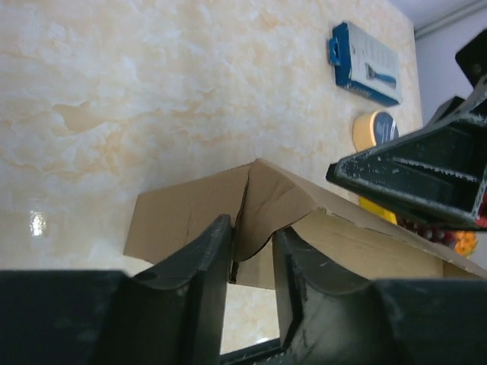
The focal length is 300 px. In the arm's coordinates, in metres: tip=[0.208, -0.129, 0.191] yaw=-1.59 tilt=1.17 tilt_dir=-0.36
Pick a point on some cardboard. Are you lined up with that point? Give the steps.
Cardboard: pixel (266, 199)
Where the gripper would land, going straight down: (249, 221)
Error right in the image: about 0.001 m
Error up in the image: about 0.010 m
Image right, in the arm's axes = (cos(yaw), sin(yaw)) = (cos(-1.59), sin(-1.59)) = (-0.019, -1.000)
Image up, in the arm's axes = (-sin(yaw), cos(yaw)) = (1.000, -0.019)
Move = error right * image right + error up * image up = 0.001 * (-0.019, -1.000) + 0.010 * (1.000, -0.019) = (0.010, -0.001) m
Goal = tip + move = (0.208, -0.129) + (0.010, -0.001) = (0.218, -0.130) m
Distance to move = sqrt(0.010^2 + (-0.001)^2) = 0.010 m
Lined up (within 0.02 m)? 0.010 < 0.02, so yes
